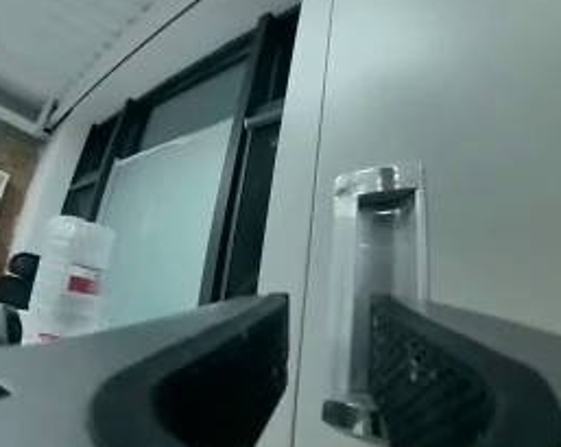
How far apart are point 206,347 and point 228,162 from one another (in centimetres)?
135.2

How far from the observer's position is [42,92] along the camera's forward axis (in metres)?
3.38

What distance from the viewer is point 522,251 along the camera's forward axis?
0.09m

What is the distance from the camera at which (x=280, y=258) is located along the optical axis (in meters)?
0.17

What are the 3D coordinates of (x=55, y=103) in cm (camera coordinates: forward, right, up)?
(360.2, -287.0, 132.3)

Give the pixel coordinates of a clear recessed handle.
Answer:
(376, 275)

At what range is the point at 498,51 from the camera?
10.7cm

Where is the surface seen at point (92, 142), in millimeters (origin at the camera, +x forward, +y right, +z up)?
(3323, -2056, 773)

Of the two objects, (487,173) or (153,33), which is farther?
(153,33)

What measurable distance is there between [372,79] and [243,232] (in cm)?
119.6

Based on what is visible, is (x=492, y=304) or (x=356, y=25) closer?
(x=492, y=304)

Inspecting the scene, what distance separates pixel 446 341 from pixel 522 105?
3.56 inches

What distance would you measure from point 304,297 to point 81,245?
134.1cm

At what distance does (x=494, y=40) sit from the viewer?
109 millimetres

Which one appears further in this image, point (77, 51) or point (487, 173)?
point (77, 51)

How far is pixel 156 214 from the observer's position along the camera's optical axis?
1.94m

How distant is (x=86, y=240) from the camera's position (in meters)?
1.26

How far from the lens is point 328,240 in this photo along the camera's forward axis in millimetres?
148
